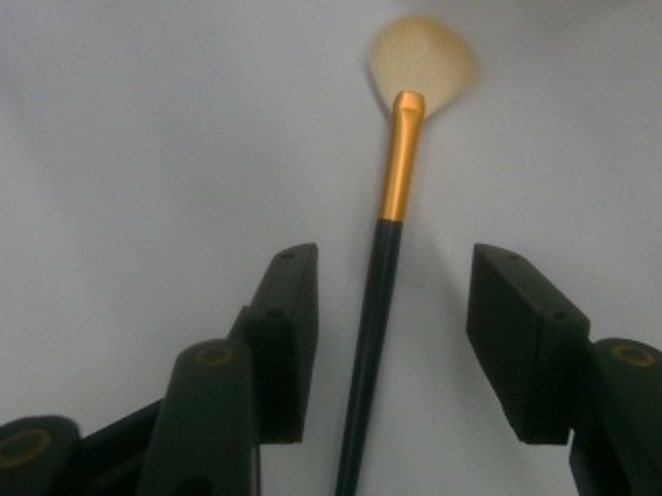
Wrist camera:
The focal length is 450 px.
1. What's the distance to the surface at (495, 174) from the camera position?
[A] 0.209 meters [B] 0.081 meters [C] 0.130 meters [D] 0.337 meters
C
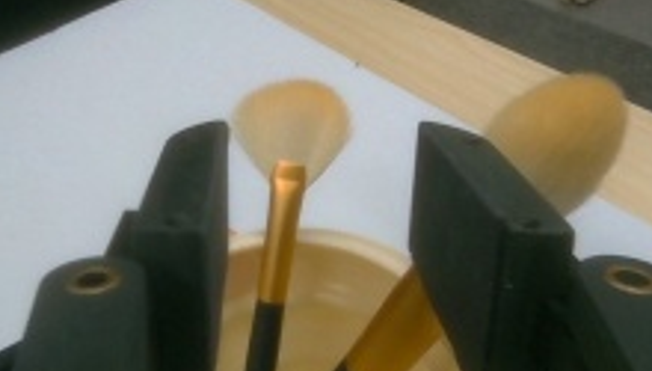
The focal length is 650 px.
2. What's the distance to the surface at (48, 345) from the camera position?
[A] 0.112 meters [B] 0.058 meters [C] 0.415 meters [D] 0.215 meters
B
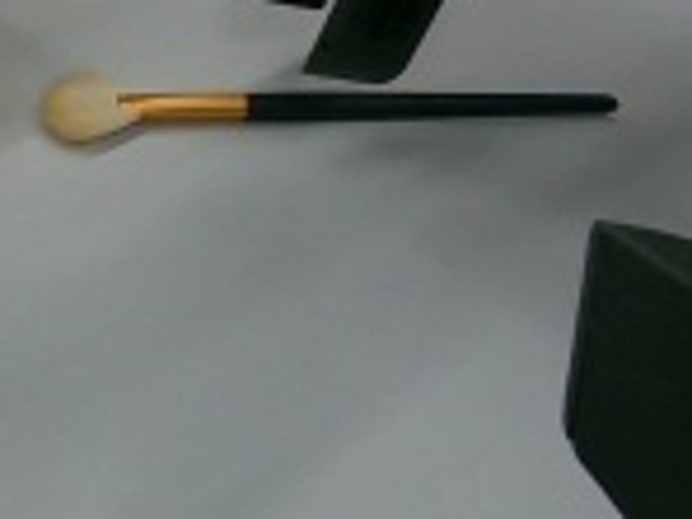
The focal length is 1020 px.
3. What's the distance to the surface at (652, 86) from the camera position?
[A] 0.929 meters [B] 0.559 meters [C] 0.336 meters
C
